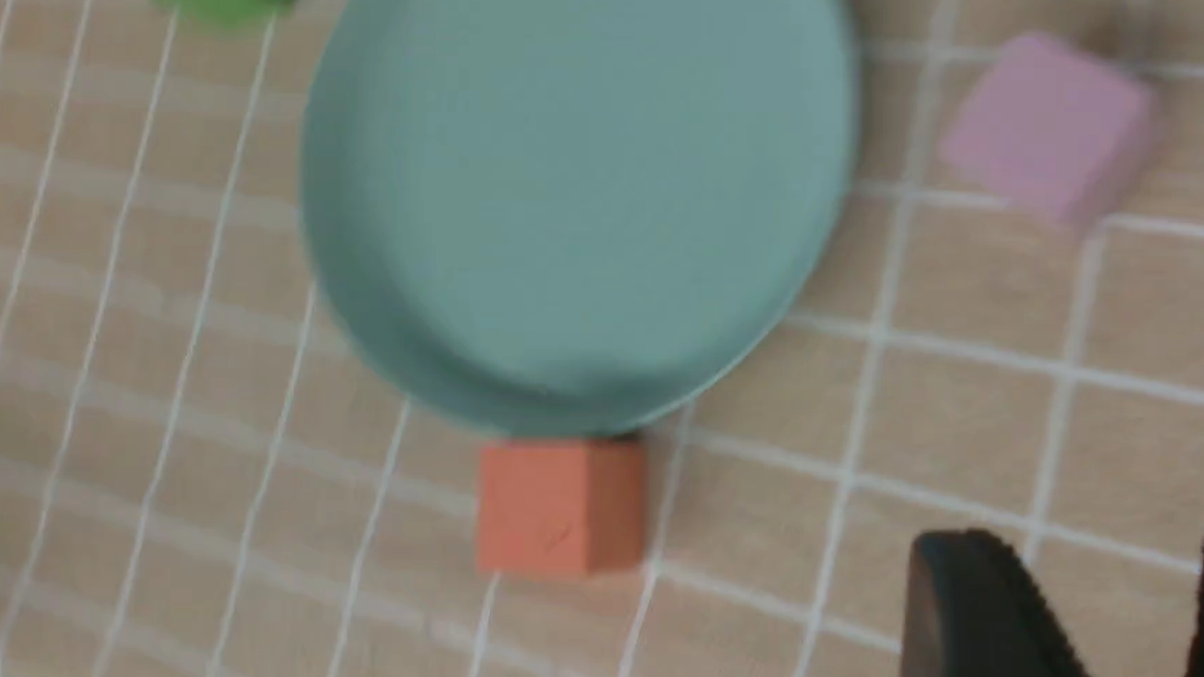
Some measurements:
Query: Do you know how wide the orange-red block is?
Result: The physical width of the orange-red block comes out to 4.7 cm.
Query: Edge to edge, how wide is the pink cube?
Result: The pink cube is roughly 4.4 cm across.
